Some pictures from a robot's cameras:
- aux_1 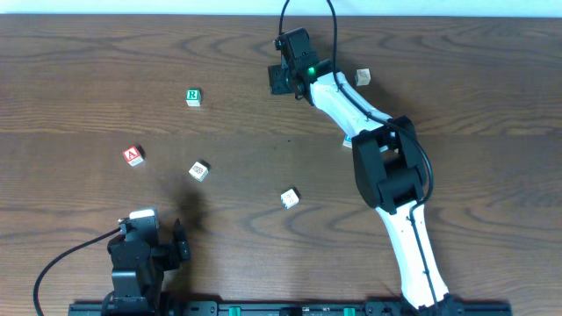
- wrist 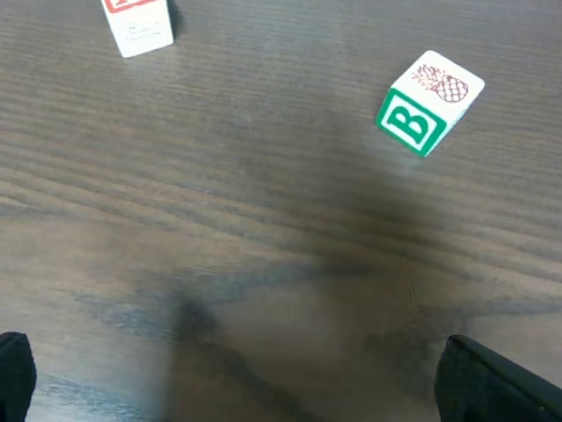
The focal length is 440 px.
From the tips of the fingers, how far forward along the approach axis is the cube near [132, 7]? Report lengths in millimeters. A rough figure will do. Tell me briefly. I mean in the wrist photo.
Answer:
About 171 mm along the axis.
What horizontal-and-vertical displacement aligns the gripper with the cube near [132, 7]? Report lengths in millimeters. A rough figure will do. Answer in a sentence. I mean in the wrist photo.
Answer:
Move the gripper 49 mm left and 63 mm up.
